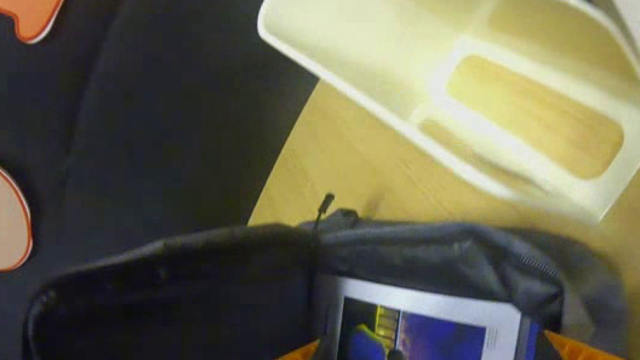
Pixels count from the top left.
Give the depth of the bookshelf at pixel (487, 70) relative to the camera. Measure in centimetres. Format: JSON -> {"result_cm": 29.7}
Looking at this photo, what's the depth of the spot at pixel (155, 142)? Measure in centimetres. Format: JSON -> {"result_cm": 54.1}
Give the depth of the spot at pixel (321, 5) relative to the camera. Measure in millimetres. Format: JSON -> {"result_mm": 275}
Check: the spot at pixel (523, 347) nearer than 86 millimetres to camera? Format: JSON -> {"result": false}
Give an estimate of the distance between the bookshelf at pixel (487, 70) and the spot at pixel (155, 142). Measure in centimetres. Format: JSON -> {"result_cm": 46.0}
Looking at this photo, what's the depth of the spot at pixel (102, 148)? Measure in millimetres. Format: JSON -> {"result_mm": 501}
